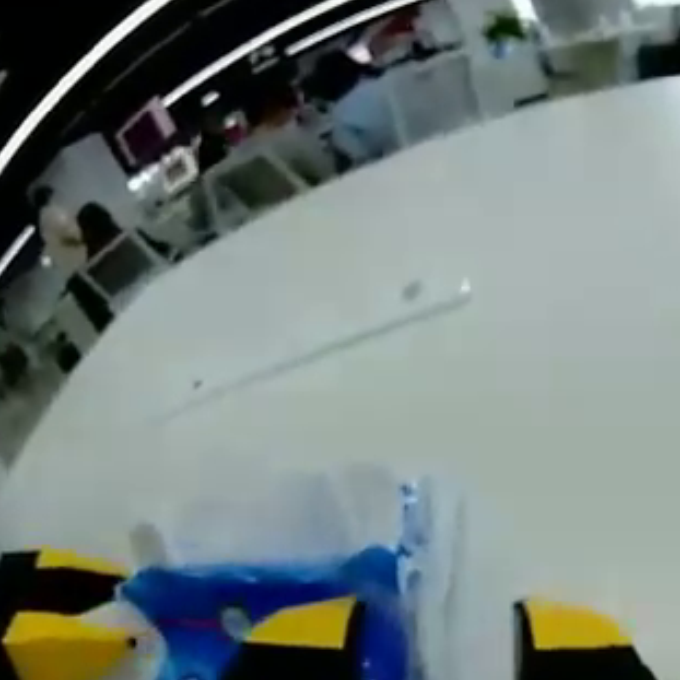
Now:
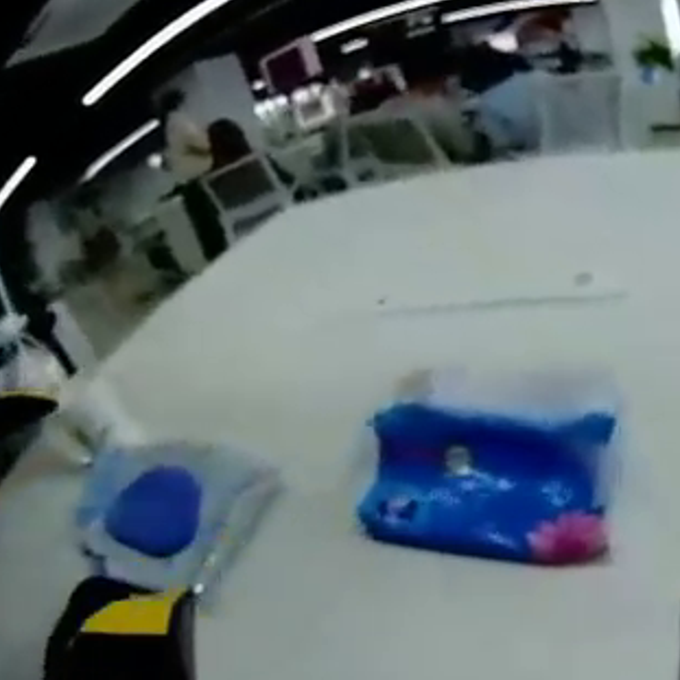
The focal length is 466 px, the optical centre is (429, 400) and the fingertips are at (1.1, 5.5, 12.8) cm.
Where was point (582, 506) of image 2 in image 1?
out of view
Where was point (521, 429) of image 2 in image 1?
[289, 581]
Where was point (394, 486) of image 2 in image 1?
[182, 664]
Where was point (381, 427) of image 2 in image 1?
[138, 600]
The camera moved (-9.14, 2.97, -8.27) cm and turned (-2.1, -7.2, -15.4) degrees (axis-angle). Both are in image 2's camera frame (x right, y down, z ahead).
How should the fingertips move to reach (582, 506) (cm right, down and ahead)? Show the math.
In image 1: out of view, so can't triangulate
Estimated depth ~ 21.2 cm
Right of the camera ~ 7.4 cm
Down from the camera ~ 5.1 cm
From the fingertips = (right, down, depth) - fingertips = (7.4, 5.1, 21.2) - (1.1, 5.5, 12.8) = (6.3, -0.4, 8.4) cm
Between the fingers? no
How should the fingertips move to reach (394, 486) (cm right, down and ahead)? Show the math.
In image 1: (182, 664)
Lens distortion: too large to triangulate
Estimated depth ~ 25.5 cm
Right of the camera = (x - centre x) * depth / focal length = (394 - 429) * 25.5 / 466 = -1.9 cm
Down from the camera = (y - centre y) * depth / focal length = (486 - 400) * 25.5 / 466 = 4.7 cm
From the fingertips = (right, down, depth) - fingertips = (-1.9, 4.7, 25.5) - (1.1, 5.5, 12.8) = (-3.0, -0.8, 12.7) cm
Between the fingers? no
